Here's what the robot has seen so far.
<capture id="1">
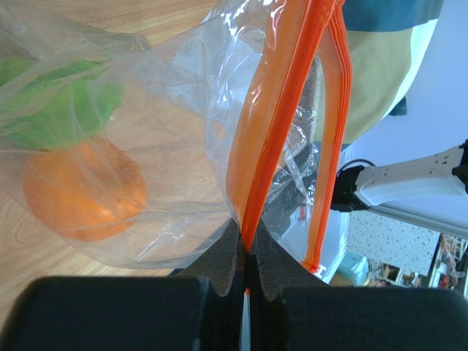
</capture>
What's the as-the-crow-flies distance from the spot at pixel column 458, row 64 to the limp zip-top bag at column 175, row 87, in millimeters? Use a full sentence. The Euclidean distance from the spot at pixel column 458, row 64 to the limp zip-top bag at column 175, row 87 measures 700 millimeters.
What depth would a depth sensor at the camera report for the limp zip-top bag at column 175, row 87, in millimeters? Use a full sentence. The limp zip-top bag at column 175, row 87 appears at a camera distance of 314 millimeters.
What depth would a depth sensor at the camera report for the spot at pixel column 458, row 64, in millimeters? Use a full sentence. Relative to the camera, the spot at pixel column 458, row 64 sits at a depth of 690 millimeters.
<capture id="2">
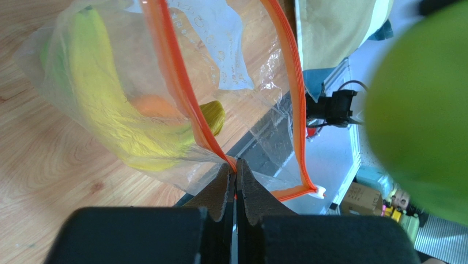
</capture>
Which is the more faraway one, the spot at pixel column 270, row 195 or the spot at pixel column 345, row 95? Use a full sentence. Of the spot at pixel column 270, row 195 and the spot at pixel column 345, row 95, the more remote from the camera is the spot at pixel column 345, row 95.
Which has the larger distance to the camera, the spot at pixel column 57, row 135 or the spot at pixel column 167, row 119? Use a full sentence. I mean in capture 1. Comparing how far the spot at pixel column 57, row 135 and the spot at pixel column 167, row 119 are from the camera, the farther is the spot at pixel column 167, row 119.
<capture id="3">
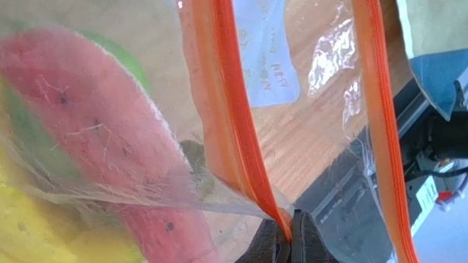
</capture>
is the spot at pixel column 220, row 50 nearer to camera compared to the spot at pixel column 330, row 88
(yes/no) yes
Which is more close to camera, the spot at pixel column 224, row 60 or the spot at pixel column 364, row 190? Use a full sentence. Weighing the spot at pixel column 224, row 60 against the spot at pixel column 364, row 190 for camera distance, the nearer is the spot at pixel column 224, row 60.
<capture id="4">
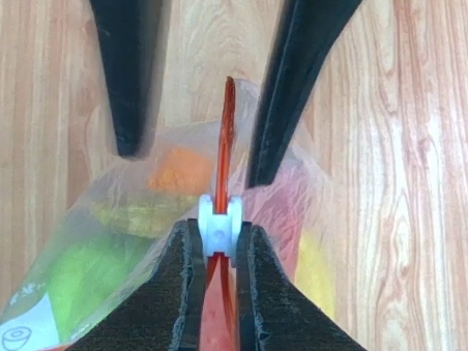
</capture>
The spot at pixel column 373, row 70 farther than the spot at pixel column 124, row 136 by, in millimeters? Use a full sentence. The offset in depth of the spot at pixel column 373, row 70 relative to the spot at pixel column 124, row 136 is 262 millimeters.
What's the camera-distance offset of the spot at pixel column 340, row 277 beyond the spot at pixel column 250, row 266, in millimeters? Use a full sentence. How much farther the spot at pixel column 340, row 277 is than the spot at pixel column 250, row 266 from the camera: 267 millimeters.
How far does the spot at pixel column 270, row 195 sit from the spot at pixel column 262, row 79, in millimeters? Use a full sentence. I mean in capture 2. In the real scene, the spot at pixel column 262, row 79 and the spot at pixel column 270, row 195 are separated by 448 millimeters, point to point.
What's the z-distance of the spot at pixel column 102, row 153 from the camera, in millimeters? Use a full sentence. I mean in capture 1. From where the picture was taken, the spot at pixel column 102, row 153 is about 299 millimeters away.
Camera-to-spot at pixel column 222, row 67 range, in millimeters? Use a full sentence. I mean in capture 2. Seen from the camera, the spot at pixel column 222, row 67 lies at a depth of 423 millimeters.
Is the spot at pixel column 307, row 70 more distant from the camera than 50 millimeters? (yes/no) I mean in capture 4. yes
